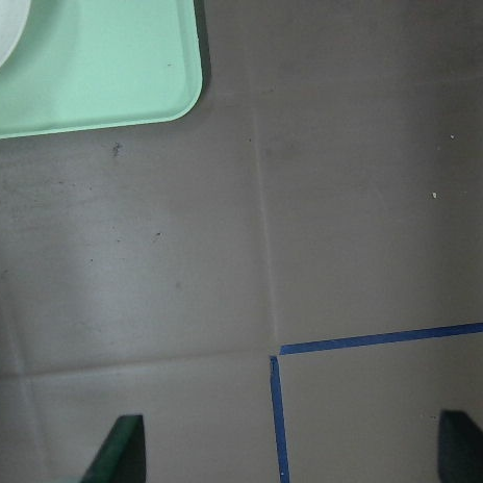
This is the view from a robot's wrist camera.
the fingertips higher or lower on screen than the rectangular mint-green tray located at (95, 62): lower
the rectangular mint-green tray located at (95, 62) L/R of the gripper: left
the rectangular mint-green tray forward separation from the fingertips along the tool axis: 25 centimeters
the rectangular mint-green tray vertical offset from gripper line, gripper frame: 19 centimeters up
